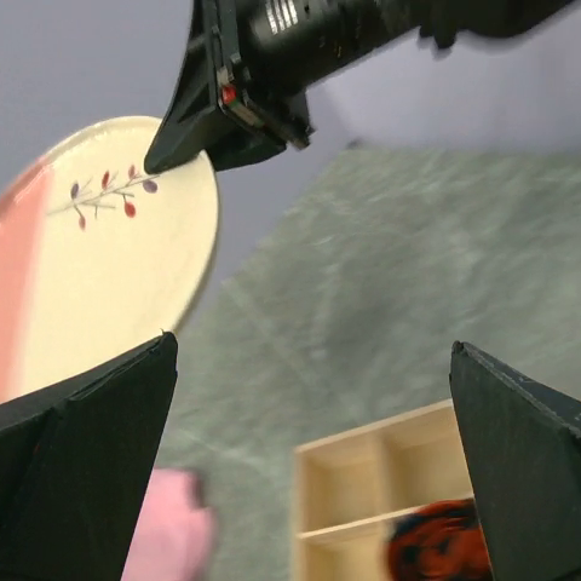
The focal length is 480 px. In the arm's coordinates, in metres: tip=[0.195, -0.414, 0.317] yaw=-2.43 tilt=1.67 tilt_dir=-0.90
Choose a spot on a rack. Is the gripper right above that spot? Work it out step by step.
Rack: pixel (366, 477)
Where the gripper would land: below the image
Gap right in the image ~ -0.102 m
Gap up in the image ~ 0.099 m
Image right, in the arm's axes = (cos(yaw), sin(yaw)) = (cos(-2.43), sin(-2.43)) = (-0.757, -0.653)
Image up, in the arm's axes = (-sin(yaw), cos(yaw)) = (0.653, -0.757)
Move = gap right * image right + gap up * image up = -0.102 * (-0.757, -0.653) + 0.099 * (0.653, -0.757) = (0.142, -0.008) m
Goal = tip + move = (0.195, -0.414) + (0.142, -0.008) = (0.337, -0.422) m
Length of the move = sqrt(0.142**2 + (-0.008)**2) = 0.142 m
Lined up (within 0.02 m)? 0.142 >= 0.02, so no
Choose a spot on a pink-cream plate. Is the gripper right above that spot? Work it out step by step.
Pink-cream plate: pixel (86, 260)
Where the gripper would land: below the image
Gap right in the image ~ -0.175 m
Gap up in the image ~ 0.136 m
Image right, in the arm's axes = (cos(yaw), sin(yaw)) = (cos(-2.43), sin(-2.43)) = (-0.757, -0.653)
Image up, in the arm's axes = (-sin(yaw), cos(yaw)) = (0.653, -0.757)
Move = gap right * image right + gap up * image up = -0.175 * (-0.757, -0.653) + 0.136 * (0.653, -0.757) = (0.221, 0.011) m
Goal = tip + move = (0.195, -0.414) + (0.221, 0.011) = (0.416, -0.403) m
Length of the move = sqrt(0.221**2 + 0.011**2) = 0.221 m
Lined up (within 0.02 m)? 0.221 >= 0.02, so no
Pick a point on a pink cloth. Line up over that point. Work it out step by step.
Pink cloth: pixel (172, 541)
Where the gripper would land: below the image
Gap right in the image ~ -0.313 m
Gap up in the image ~ 0.066 m
Image right, in the arm's axes = (cos(yaw), sin(yaw)) = (cos(-2.43), sin(-2.43)) = (-0.757, -0.653)
Image up, in the arm's axes = (-sin(yaw), cos(yaw)) = (0.653, -0.757)
Move = gap right * image right + gap up * image up = -0.313 * (-0.757, -0.653) + 0.066 * (0.653, -0.757) = (0.280, 0.154) m
Goal = tip + move = (0.195, -0.414) + (0.280, 0.154) = (0.475, -0.260) m
Length of the move = sqrt(0.280**2 + 0.154**2) = 0.320 m
Lined up to begin with (within 0.02 m)? 0.320 >= 0.02, so no
